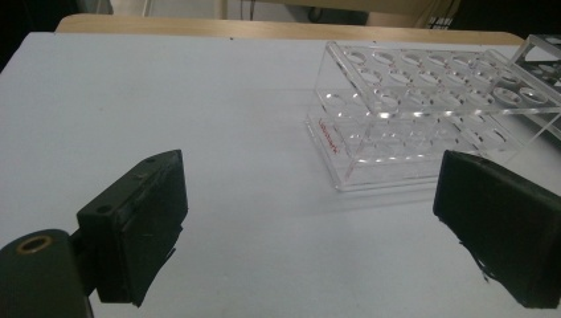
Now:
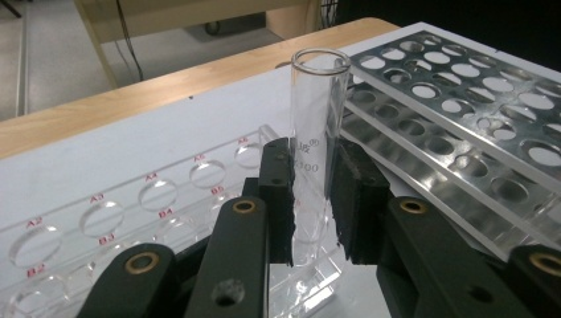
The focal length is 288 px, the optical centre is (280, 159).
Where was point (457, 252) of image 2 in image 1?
on the gripper
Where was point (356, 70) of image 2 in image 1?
[541, 42]
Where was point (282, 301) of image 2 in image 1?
hidden
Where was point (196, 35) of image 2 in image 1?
[298, 17]
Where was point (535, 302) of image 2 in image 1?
on the gripper
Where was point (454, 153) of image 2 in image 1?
out of view
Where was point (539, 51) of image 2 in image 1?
out of view
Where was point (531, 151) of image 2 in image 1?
out of view
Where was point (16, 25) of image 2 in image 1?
out of view
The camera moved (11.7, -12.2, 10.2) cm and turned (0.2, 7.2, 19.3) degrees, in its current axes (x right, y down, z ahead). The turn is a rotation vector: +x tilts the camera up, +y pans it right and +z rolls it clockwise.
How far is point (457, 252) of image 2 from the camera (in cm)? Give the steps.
Match in image 1: it moves with the camera, so can't triangulate
Depth: about 5.6 cm
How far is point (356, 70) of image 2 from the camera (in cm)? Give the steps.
Match in image 1: (541, 42)
Lens distortion: small
Corrected for the turn = (541, 42) rotated by (-0.2, -7.2, -19.3) degrees = (435, -14)
Disparity in y = -14 - 70 = -84 px
Pixels from centre = -14 - 159 = -173 px
Depth = (focal length * move down - pixels from centre * move ahead) / disparity = (288 * (-12.2) - (-173) * 10.2) / (-84) = (-3513.6 - (-1764.6)) / (-84) = -1749 / (-84) = 20.8 cm
